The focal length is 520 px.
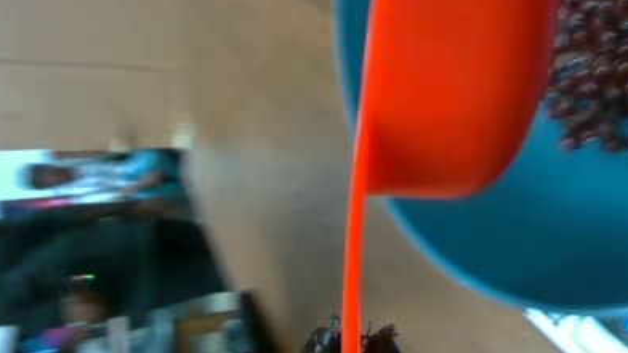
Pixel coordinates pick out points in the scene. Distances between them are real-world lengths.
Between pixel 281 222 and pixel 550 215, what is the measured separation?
1.347 feet

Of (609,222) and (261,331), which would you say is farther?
(261,331)

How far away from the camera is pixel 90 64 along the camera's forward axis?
82.9 cm

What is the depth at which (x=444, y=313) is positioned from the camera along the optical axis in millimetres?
304

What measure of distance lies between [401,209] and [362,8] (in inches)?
3.00

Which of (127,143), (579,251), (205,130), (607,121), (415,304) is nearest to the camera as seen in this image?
(579,251)

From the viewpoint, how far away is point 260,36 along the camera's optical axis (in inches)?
22.52

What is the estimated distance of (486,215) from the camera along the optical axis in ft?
0.518

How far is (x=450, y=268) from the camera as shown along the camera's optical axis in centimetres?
13.7

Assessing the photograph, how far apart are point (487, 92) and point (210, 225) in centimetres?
77.8

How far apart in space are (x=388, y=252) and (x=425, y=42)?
284 millimetres

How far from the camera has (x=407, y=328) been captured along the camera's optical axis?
342mm

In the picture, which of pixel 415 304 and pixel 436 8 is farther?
pixel 415 304

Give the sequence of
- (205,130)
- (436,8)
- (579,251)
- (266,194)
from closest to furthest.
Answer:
(436,8) → (579,251) → (266,194) → (205,130)

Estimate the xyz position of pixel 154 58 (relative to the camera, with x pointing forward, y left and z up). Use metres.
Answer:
(0.866, 0.255, 0.191)

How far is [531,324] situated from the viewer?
24.2 cm

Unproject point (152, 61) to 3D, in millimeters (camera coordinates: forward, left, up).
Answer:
(866, 258, 186)

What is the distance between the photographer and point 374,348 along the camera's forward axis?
0.082m

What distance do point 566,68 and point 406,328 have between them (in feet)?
0.746

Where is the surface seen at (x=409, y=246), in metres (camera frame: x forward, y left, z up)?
(0.334, -0.062, -0.045)

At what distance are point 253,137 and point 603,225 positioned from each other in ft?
1.646

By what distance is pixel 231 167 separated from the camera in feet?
2.334
